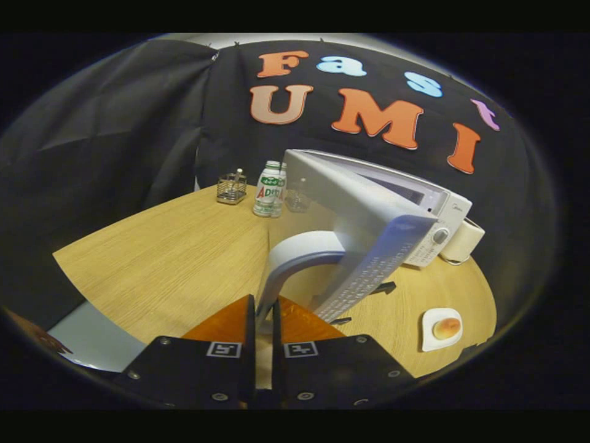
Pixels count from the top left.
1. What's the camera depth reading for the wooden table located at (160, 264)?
approximately 30.6 centimeters
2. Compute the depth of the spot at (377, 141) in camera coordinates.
approximately 74.8 centimeters
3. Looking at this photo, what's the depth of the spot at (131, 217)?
approximately 43.1 centimeters
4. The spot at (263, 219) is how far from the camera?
approximately 53.5 centimeters
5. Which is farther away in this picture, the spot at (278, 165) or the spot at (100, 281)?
the spot at (278, 165)
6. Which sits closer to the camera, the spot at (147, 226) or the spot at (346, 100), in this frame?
the spot at (147, 226)
